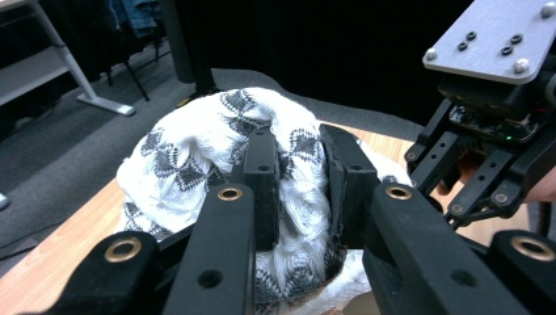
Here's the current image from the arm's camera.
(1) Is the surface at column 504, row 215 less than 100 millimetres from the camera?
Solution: Nope.
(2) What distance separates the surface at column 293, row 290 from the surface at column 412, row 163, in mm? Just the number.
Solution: 152
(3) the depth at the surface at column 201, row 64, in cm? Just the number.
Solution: 149.4
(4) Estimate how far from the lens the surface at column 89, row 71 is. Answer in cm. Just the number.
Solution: 195.7
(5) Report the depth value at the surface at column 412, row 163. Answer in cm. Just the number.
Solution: 20.1
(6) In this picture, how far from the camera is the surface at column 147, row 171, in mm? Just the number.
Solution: 97
